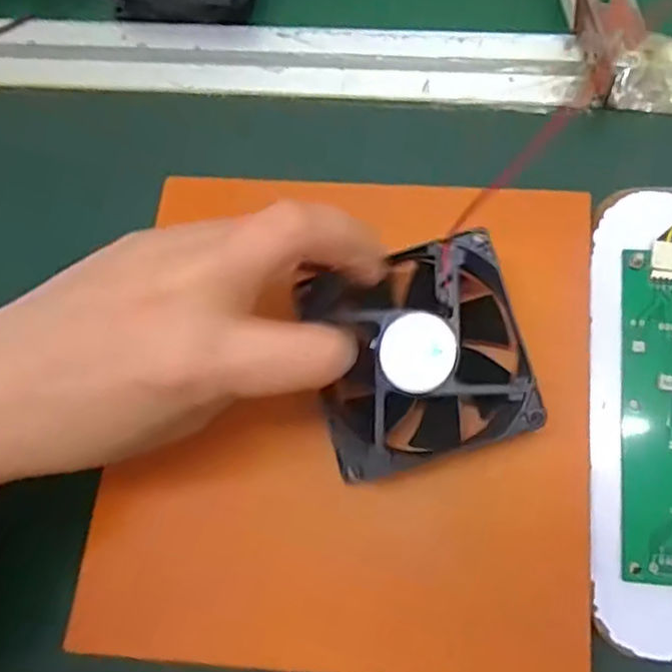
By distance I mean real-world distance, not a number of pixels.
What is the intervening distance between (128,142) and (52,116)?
0.092m

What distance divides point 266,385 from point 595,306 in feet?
0.493

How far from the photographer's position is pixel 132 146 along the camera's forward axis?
2.289ft

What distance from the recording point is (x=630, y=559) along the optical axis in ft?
0.855

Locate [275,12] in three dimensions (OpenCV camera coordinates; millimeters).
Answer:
(-36, -203, 411)

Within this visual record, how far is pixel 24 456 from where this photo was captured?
238 mm

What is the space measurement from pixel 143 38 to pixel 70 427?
24.6cm

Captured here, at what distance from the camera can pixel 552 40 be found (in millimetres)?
329

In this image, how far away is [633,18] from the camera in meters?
0.318

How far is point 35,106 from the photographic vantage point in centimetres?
58.8

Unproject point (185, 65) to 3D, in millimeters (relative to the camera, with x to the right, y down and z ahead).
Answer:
(-81, -151, 376)

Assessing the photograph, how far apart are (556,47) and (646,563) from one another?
0.250 meters

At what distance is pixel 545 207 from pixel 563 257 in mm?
25

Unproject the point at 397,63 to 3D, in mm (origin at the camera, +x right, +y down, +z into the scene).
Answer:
(33, -146, 345)

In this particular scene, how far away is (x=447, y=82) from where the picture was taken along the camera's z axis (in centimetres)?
33.7

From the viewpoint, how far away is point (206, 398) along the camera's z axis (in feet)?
0.710

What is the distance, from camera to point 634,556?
0.854 ft
